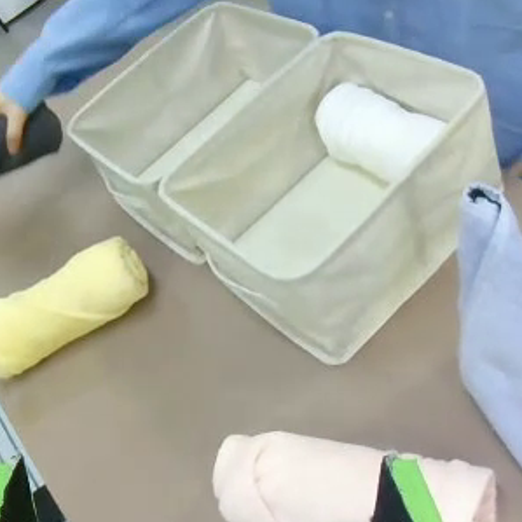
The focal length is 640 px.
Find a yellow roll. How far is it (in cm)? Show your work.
Pixel: (18, 330)
Edge pixels: (42, 282), (72, 339)
Size in the image = sqrt((72 - 42)^2 + (339 - 282)^2) = 64 px
True size ≈ 7.5 cm
Distance = focal length * true size / size in the image = 640 * 7.5 / 64 = 75.0 cm
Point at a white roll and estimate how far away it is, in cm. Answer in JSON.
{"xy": [367, 131], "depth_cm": 63.3}
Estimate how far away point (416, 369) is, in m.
0.56
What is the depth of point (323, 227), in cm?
69.0
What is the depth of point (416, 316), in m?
0.59
